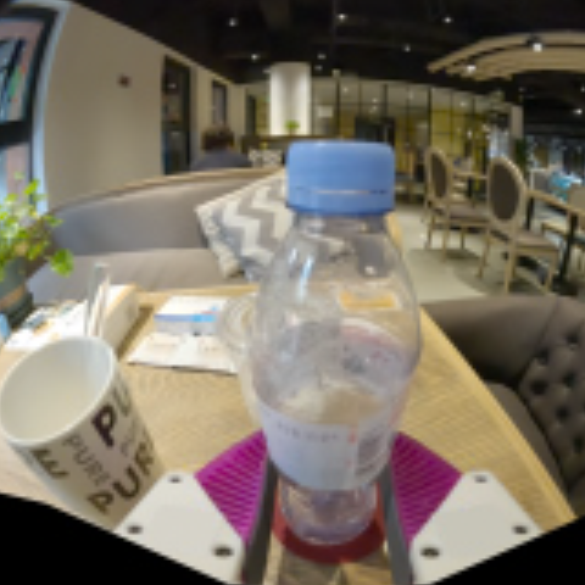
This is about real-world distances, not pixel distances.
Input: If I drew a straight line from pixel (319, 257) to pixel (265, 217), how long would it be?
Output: 108.8 cm
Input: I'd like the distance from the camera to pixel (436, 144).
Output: 555.9 cm
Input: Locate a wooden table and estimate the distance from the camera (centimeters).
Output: (469, 393), 27.6 cm
